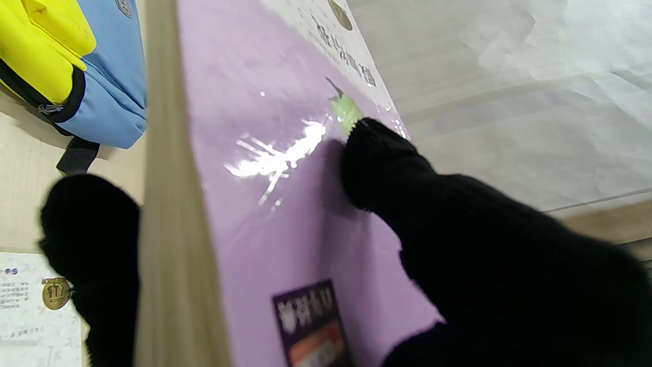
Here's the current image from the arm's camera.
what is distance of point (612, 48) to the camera 515 millimetres
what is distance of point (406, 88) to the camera 557 millimetres
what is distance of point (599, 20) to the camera 533 millimetres
